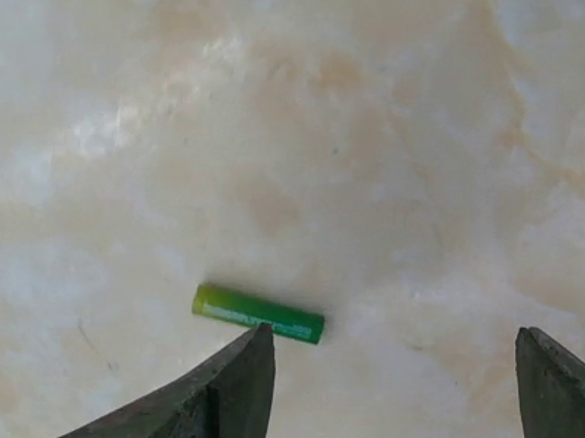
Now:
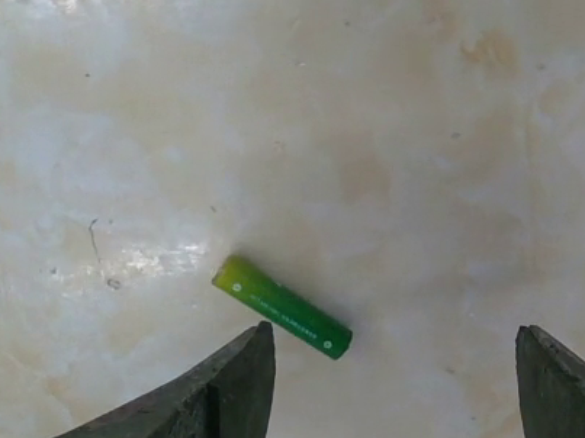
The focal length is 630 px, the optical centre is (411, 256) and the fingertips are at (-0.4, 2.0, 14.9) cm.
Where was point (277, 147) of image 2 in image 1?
[198, 213]
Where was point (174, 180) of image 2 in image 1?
[128, 267]
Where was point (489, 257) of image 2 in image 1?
[409, 241]
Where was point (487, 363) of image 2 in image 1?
[446, 330]
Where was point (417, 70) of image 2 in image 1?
[280, 111]
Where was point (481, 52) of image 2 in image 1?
[327, 77]
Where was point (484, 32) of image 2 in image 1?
[322, 60]
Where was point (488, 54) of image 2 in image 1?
[333, 76]
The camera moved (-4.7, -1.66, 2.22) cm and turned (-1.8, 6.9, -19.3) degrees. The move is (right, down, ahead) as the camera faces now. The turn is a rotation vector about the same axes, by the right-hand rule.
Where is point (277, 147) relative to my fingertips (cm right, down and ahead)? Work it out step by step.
Match in image 1: (198, 213)
Lens distortion: small
With the camera's turn undone = (198, 213) rotated by (1.8, -6.9, 19.3) degrees = (141, 106)
Shift in x = 141 − 277 = -136 px
Pixels from centre = 141 − 411 = -270 px
Depth = (focal length × move right − pixels from centre × move ahead) / shift = (630 × (-4.7) − (-270) × 2.22) / (-136) = (-2961 − (-599.4)) / (-136) = -2361.6 / (-136) = 17.4 cm
Right of the camera = (x − centre x) × depth / focal length = (277 − 411) × 17.4 / 630 = -3.7 cm
Down from the camera = (y − centre y) × depth / focal length = (147 − 256) × 17.4 / 630 = -3.0 cm
Offset = (right, down, depth) − fingertips = (-3.7, -3.0, 17.4) − (-0.4, 2.0, 14.9) = (-3.3, -5.0, 2.5) cm
Between the fingers? no
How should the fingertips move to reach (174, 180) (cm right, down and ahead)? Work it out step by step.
Match in image 1: (128, 267)
Lens distortion: small
With the camera's turn undone = (128, 267) rotated by (1.8, -6.9, 19.3) degrees = (49, 134)
Shift in x = 49 − 174 = -125 px
Pixels from centre = 49 − 411 = -362 px
Depth = (focal length × move right − pixels from centre × move ahead) / shift = (630 × (-4.7) − (-362) × 2.22) / (-125) = (-2961 − (-803.64)) / (-125) = -2157.36 / (-125) = 17.3 cm
Right of the camera = (x − centre x) × depth / focal length = (174 − 411) × 17.3 / 630 = -6.5 cm
Down from the camera = (y − centre y) × depth / focal length = (180 − 256) × 17.3 / 630 = -2.1 cm
Offset = (right, down, depth) − fingertips = (-6.5, -2.1, 17.3) − (-0.4, 2.0, 14.9) = (-6.1, -4.1, 2.4) cm
Between the fingers? no
